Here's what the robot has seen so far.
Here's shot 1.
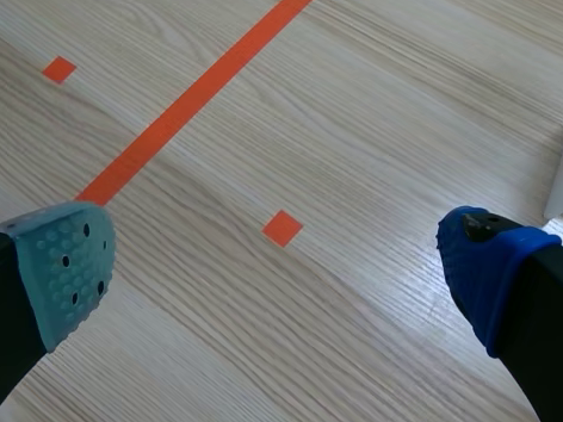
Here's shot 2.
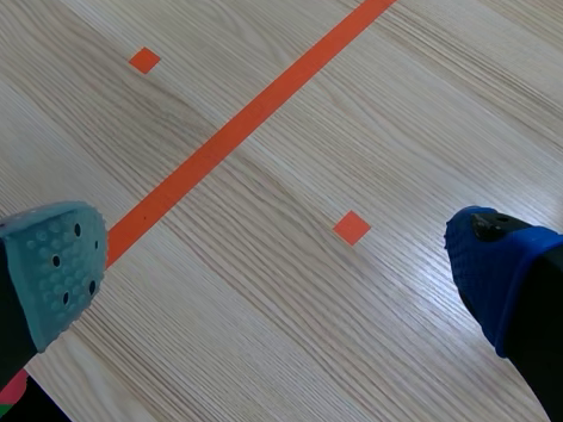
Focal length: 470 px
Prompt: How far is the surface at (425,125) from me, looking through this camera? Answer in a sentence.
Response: The range from the camera to the surface at (425,125) is 36.0 centimetres.

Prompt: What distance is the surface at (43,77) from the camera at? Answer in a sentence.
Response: Looking through the camera, the surface at (43,77) is about 38.3 centimetres away.

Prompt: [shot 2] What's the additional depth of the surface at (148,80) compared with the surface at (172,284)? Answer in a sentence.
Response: Subtracting the depth of the surface at (172,284) from that of the surface at (148,80) gives 6.0 centimetres.

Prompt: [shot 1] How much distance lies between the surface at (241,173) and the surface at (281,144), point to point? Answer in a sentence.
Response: distance from the surface at (241,173) to the surface at (281,144) is roughly 3.5 centimetres

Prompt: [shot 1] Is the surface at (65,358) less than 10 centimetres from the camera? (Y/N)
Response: N

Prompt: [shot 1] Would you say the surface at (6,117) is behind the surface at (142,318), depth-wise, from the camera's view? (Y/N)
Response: Y

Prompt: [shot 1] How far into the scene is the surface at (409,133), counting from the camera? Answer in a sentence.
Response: The picture puts the surface at (409,133) at a depth of 33.4 centimetres.

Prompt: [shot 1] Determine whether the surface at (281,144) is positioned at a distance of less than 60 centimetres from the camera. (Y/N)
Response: Y

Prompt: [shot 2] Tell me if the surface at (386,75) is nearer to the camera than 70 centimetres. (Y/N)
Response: Y

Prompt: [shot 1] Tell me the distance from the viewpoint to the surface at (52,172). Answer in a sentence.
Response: From the look of it, the surface at (52,172) is 33.5 centimetres from the camera.

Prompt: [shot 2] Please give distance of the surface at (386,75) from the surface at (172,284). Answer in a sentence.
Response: The segment joining the surface at (386,75) and the surface at (172,284) has a length of 23.4 centimetres.

